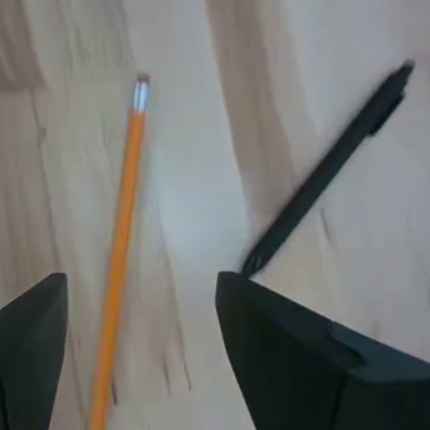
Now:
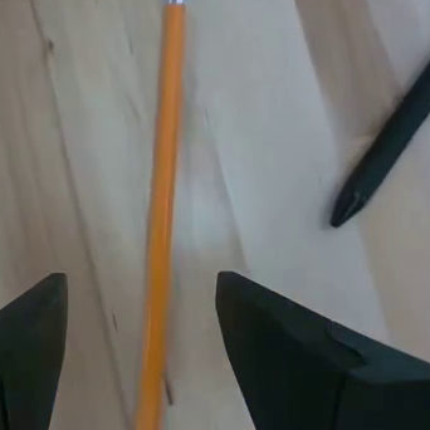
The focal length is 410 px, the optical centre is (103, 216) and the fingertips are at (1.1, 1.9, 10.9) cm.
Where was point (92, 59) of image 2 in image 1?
[74, 145]
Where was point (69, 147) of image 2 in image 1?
[53, 207]
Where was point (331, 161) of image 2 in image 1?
[244, 231]
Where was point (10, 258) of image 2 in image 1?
[4, 287]
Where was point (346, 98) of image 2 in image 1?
[259, 187]
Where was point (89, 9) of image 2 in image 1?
[75, 109]
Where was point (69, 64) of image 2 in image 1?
[57, 147]
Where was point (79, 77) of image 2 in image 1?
[64, 157]
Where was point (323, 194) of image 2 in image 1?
[237, 254]
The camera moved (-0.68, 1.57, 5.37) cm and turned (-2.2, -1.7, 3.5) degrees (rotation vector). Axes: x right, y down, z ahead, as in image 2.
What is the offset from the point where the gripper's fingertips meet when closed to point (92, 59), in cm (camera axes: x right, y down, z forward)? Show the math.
Match in image 1: (74, 145)
Lens distortion: small
With the camera's turn undone = (74, 145) rotated by (2.2, 1.7, -3.5) degrees = (81, 130)
Parallax in y = 130 − 59 = 71 px
Pixels from centre = 130 − 216 = -86 px
Depth = (focal length × move down − pixels from centre × move ahead) / parallax = (410 × 1.57 − (-86) × 5.37) / 71 = (643.7 − (-461.82)) / 71 = 1105.52 / 71 = 15.6 cm
Right of the camera = (x − centre x) × depth / focal length = (92 − 103) × 15.6 / 410 = -0.4 cm
Down from the camera = (y − centre y) × depth / focal length = (59 − 216) × 15.6 / 410 = -6.0 cm
Offset = (right, down, depth) − fingertips = (-0.4, -6.0, 15.6) − (1.1, 1.9, 10.9) = (-1.5, -7.9, 4.7) cm
Would closing now pinch that exact spot? no
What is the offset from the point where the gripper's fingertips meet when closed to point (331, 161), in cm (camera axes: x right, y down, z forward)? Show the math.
Match in image 1: (244, 231)
Lens distortion: small
With the camera's turn undone = (244, 231) rotated by (2.2, 1.7, -3.5) degrees = (258, 206)
Parallax in x = 258 − 331 = -73 px
Pixels from centre = 258 − 103 = 155 px
Depth = (focal length × move right − pixels from centre × move ahead) / parallax = (410 × (-0.68) − 155 × 5.37) / (-73) = (-278.8 − 832.35) / (-73) = -1111.15 / (-73) = 15.2 cm
Right of the camera = (x − centre x) × depth / focal length = (331 − 103) × 15.2 / 410 = 8.5 cm
Down from the camera = (y − centre y) × depth / focal length = (161 − 216) × 15.2 / 410 = -2.0 cm
Offset = (right, down, depth) − fingertips = (8.5, -2.0, 15.2) − (1.1, 1.9, 10.9) = (7.4, -3.9, 4.3) cm
Would closing now pinch that exact spot? no
